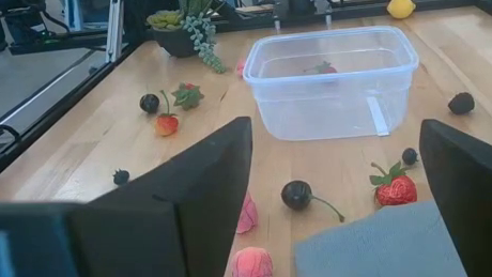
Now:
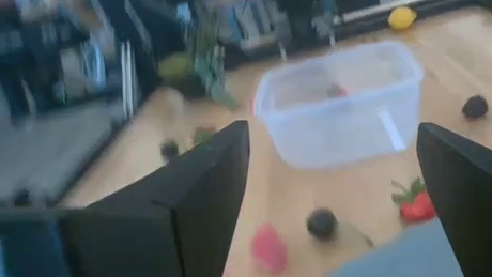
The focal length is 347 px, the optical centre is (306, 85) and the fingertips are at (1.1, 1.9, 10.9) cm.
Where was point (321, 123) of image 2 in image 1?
[307, 97]
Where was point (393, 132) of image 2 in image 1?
[377, 114]
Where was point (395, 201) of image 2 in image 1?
[372, 182]
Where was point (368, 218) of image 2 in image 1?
[342, 195]
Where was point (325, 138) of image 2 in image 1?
[309, 113]
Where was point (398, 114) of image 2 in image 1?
[386, 99]
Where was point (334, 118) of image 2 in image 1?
[321, 94]
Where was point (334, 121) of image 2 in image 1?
[320, 97]
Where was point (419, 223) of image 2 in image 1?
[393, 205]
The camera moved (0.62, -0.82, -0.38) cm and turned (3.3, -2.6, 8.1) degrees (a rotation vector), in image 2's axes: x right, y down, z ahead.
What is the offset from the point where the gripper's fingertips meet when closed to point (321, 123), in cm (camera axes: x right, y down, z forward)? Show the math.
Match in image 1: (307, 97)
Lens distortion: small
Corrected for the turn = (307, 97) rotated by (-3.3, 2.6, -8.1) degrees = (326, 116)
Parallax in y = 116 - 123 = -7 px, too small to triangulate
Estimated depth ≈ 33.5 cm
Right of the camera = (x - centre x) · depth / focal length = (321 - 306) · 33.5 / 347 = 1.4 cm
Down from the camera = (y - centre y) · depth / focal length = (123 - 85) · 33.5 / 347 = 3.7 cm
From the fingertips = (right, down, depth) - fingertips = (1.4, 3.7, 33.5) - (1.1, 1.9, 10.9) = (0.3, 1.8, 22.6) cm
Between the fingers? no
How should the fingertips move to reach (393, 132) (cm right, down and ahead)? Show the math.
Match in image 1: (377, 114)
Lens distortion: small
Corrected for the turn = (377, 114) rotated by (-3.3, 2.6, -8.1) degrees = (399, 123)
Parallax in y = 123 - 132 = -9 px, too small to triangulate
Estimated depth ≈ 34.7 cm
Right of the camera = (x - centre x) · depth / focal length = (393 - 306) · 34.7 / 347 = 8.7 cm
Down from the camera = (y - centre y) · depth / focal length = (132 - 85) · 34.7 / 347 = 4.7 cm
From the fingertips = (right, down, depth) - fingertips = (8.7, 4.7, 34.7) - (1.1, 1.9, 10.9) = (7.6, 2.8, 23.8) cm
Between the fingers? no
